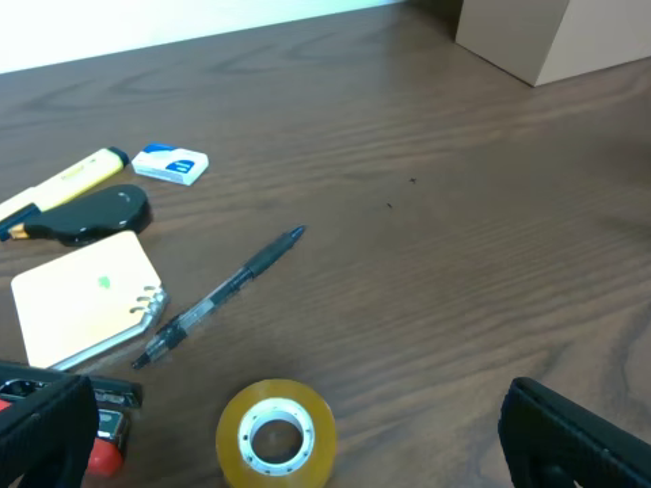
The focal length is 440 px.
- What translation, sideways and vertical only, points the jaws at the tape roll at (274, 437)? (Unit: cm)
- 1.0 cm left; 10.9 cm down
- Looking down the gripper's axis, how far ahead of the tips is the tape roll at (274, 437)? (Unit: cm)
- 8.2 cm
